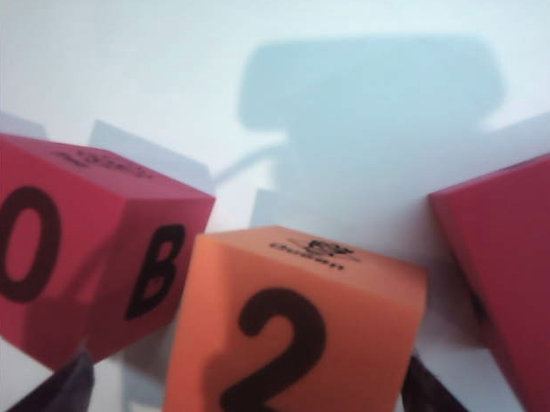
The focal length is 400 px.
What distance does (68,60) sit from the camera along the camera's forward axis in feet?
0.530

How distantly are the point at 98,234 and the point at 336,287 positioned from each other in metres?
0.060

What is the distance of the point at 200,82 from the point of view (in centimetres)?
14.5

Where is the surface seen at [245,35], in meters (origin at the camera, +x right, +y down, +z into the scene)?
(-0.010, -0.059, 0.139)

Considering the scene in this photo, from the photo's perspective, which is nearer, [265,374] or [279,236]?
[265,374]

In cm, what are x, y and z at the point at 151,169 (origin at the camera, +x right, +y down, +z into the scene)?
(-4.6, -1.3, 15.0)

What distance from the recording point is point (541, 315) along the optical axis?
2.81 inches

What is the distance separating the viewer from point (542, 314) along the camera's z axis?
71 millimetres

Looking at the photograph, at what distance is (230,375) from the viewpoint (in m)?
0.088

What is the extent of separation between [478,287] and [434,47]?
0.255ft

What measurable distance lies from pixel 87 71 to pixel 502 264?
0.157 m

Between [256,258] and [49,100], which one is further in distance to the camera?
[49,100]

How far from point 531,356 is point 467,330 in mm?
51

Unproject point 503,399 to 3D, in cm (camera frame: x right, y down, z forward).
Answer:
(6.8, 5.7, 11.8)

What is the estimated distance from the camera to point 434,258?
0.123 metres

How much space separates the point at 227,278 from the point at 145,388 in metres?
0.095

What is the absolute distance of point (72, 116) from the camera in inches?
6.37

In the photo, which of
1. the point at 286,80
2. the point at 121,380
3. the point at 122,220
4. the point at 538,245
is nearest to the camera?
the point at 538,245

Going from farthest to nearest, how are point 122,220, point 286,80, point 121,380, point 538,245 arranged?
point 121,380 → point 286,80 → point 122,220 → point 538,245

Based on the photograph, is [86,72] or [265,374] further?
[86,72]

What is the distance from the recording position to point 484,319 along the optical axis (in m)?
0.092

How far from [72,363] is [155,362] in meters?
0.071

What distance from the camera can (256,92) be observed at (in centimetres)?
13.9
